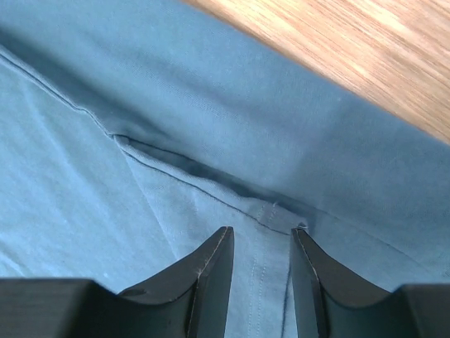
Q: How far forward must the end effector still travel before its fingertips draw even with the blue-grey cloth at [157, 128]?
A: 6.9 cm
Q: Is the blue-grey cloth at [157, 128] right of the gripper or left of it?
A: Left
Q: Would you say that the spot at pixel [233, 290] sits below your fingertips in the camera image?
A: Yes
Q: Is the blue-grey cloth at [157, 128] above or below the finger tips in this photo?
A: Above
